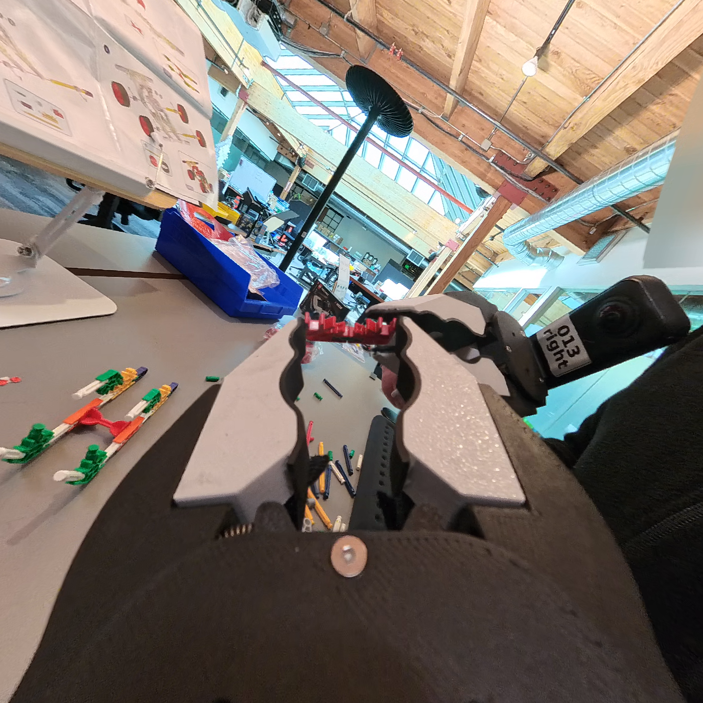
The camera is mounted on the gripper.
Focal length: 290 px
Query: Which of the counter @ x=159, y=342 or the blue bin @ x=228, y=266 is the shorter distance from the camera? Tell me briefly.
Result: The counter is the nearer one.
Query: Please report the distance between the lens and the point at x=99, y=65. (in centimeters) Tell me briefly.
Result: It's 32 centimeters away.
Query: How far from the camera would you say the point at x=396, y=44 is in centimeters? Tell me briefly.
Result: 349 centimeters.
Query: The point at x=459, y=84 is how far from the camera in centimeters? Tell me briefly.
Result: Its depth is about 315 centimeters.
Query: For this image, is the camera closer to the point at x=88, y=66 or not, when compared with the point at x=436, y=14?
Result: yes
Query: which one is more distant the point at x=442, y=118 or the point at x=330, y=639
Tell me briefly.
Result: That would be the point at x=442, y=118.
